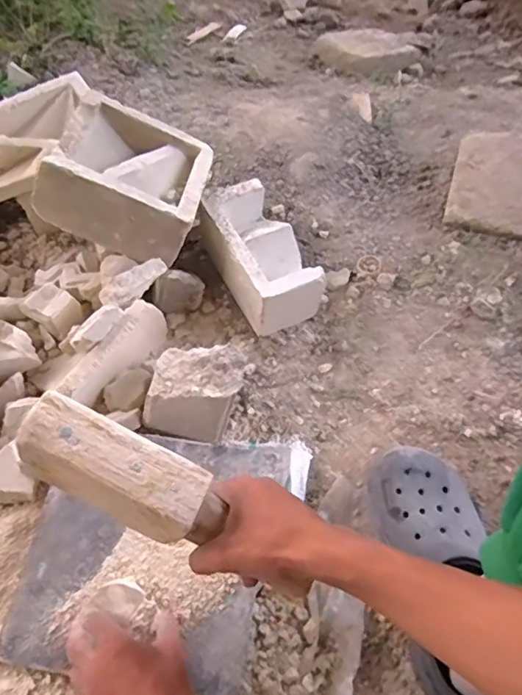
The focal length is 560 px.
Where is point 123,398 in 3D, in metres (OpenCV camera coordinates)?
(-0.176, 0.065, 0.710)

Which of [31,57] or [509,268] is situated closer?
[509,268]

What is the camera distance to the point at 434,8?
59.22 inches

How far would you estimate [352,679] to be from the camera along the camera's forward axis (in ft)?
1.882

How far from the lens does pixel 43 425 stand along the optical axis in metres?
0.397

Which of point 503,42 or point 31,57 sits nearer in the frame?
point 31,57

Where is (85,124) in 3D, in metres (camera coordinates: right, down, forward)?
(-0.240, -0.306, 0.763)

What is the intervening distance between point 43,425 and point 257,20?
1.467 metres

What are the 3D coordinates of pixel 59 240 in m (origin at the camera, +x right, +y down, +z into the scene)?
(-0.322, -0.171, 0.888)

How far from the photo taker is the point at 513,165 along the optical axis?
0.857 m

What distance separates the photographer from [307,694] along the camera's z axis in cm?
56.4

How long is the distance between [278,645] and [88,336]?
0.408 m

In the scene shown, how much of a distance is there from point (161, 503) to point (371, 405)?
41.4 cm

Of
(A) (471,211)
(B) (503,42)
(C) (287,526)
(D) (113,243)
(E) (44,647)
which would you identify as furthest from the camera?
(B) (503,42)

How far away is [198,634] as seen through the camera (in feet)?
1.792

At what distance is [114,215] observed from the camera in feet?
2.381

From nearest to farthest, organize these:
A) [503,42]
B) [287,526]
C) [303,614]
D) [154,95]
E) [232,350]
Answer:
1. [287,526]
2. [303,614]
3. [232,350]
4. [154,95]
5. [503,42]

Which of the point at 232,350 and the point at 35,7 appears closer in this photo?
the point at 232,350

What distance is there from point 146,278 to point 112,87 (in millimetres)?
494

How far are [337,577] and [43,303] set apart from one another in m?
0.537

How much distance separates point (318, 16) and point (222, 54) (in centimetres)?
35.2

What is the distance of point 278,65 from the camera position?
4.387ft

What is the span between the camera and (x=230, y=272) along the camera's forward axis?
0.798m
